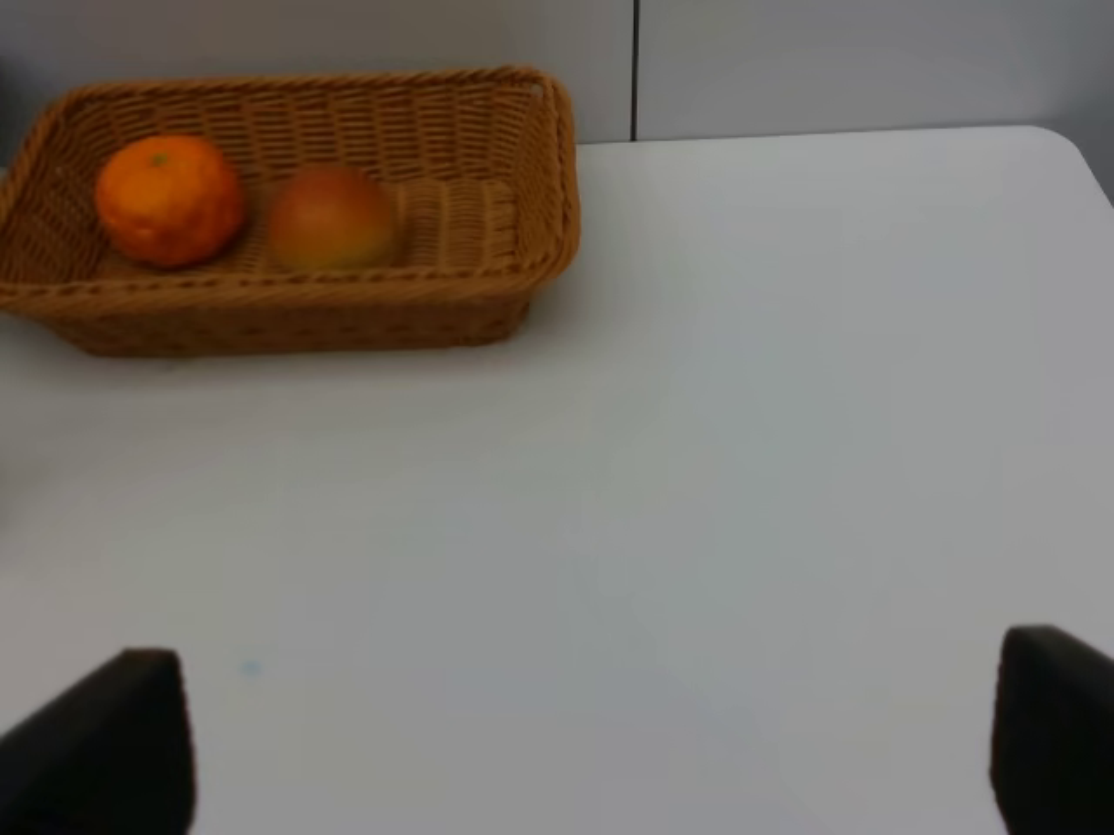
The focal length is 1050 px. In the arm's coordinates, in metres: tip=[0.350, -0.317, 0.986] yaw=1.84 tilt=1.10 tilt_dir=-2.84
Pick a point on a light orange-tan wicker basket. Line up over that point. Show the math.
Light orange-tan wicker basket: pixel (298, 326)
Spot straight below the gripper: below the picture
Offset right in the picture: about -0.137 m
Offset up in the picture: about 0.305 m
Picture right, in the arm's axes = (cos(yaw), sin(yaw)) = (cos(1.84), sin(1.84)) = (-0.266, 0.964)
Picture up, in the arm's axes = (-sin(yaw), cos(yaw)) = (-0.964, -0.266)
Move = offset right * picture right + offset up * picture up = -0.137 * (-0.266, 0.964) + 0.305 * (-0.964, -0.266) = (-0.258, -0.213) m
Goal = tip + move = (0.350, -0.317) + (-0.258, -0.213) = (0.092, -0.530) m
Length of the move = sqrt((-0.258)^2 + (-0.213)^2) = 0.335 m
Lined up before moving (within 0.02 m)? 0.335 >= 0.02, so no
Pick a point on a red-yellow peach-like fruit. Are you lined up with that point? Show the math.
Red-yellow peach-like fruit: pixel (333, 216)
Spot straight below the gripper: below the picture
Offset right in the picture: about -0.122 m
Offset up in the picture: about 0.355 m
Picture right, in the arm's axes = (cos(yaw), sin(yaw)) = (cos(1.84), sin(1.84)) = (-0.266, 0.964)
Picture up, in the arm's axes = (-sin(yaw), cos(yaw)) = (-0.964, -0.266)
Move = offset right * picture right + offset up * picture up = -0.122 * (-0.266, 0.964) + 0.355 * (-0.964, -0.266) = (-0.310, -0.212) m
Goal = tip + move = (0.350, -0.317) + (-0.310, -0.212) = (0.040, -0.529) m
Length of the move = sqrt((-0.310)^2 + (-0.212)^2) = 0.376 m
Lined up (within 0.02 m)? 0.376 >= 0.02, so no
